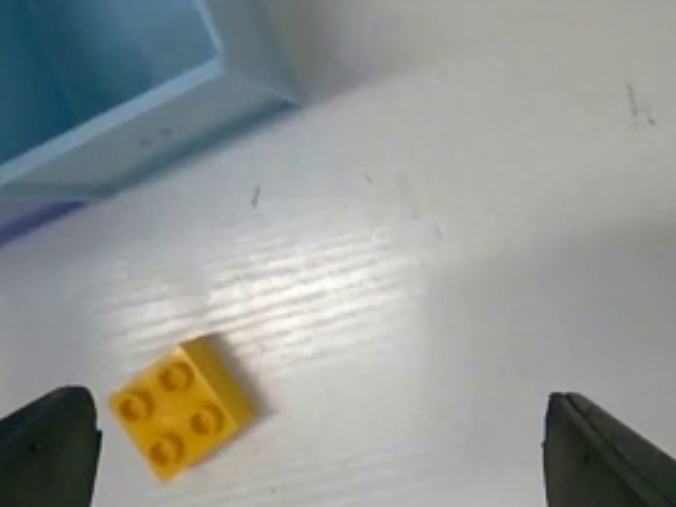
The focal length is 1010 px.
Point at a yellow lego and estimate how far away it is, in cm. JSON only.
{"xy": [182, 411], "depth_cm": 30.1}
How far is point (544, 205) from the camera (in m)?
0.295
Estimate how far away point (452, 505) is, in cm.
30.6
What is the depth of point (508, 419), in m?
0.301
